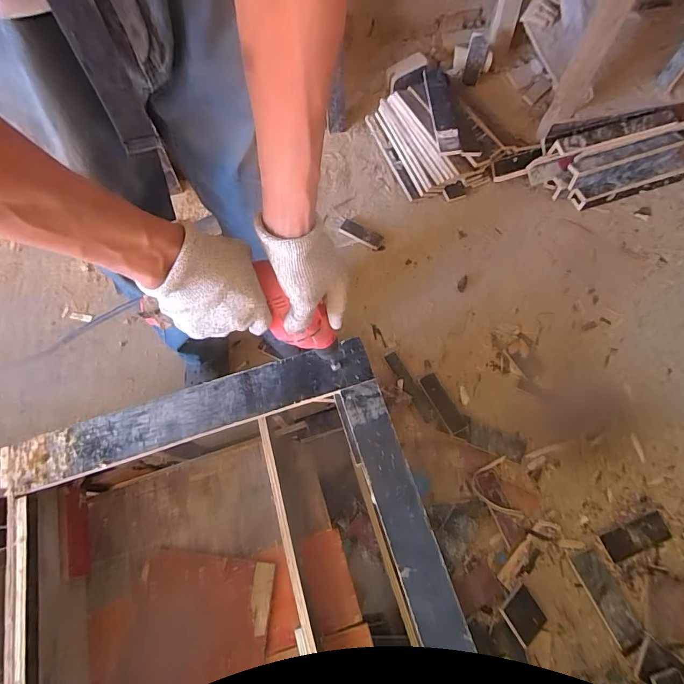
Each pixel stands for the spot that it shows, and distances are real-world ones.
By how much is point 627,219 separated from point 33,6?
1.508 meters

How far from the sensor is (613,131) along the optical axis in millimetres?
1222

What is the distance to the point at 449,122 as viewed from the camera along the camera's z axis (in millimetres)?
1269

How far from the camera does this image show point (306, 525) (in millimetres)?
684

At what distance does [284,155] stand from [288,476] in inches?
21.61

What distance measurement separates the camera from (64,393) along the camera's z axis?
1077mm

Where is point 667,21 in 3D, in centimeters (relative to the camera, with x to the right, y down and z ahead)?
(114.4, -112.7, 140.8)

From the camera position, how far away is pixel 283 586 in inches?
25.57

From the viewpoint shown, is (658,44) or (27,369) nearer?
(27,369)

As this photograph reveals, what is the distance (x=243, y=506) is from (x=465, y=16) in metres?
1.840

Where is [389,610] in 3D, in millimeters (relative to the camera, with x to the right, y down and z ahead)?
(102, 573, 856)

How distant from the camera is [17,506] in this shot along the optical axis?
0.587 meters

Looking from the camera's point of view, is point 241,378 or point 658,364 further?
point 658,364

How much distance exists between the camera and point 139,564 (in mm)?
673

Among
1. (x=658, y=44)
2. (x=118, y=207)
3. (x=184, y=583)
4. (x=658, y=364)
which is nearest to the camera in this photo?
(x=118, y=207)

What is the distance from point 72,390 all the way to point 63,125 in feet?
2.953

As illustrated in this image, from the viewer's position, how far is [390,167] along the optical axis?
1356mm

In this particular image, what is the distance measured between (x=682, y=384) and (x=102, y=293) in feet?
5.345

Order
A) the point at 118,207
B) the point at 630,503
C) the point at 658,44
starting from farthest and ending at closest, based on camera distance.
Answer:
the point at 658,44 > the point at 630,503 > the point at 118,207

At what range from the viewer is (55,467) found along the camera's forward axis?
23.88 inches

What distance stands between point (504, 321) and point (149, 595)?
1031mm

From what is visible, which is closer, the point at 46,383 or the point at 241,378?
the point at 241,378

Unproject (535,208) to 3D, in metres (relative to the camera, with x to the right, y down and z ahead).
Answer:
(0.631, -0.433, 1.302)
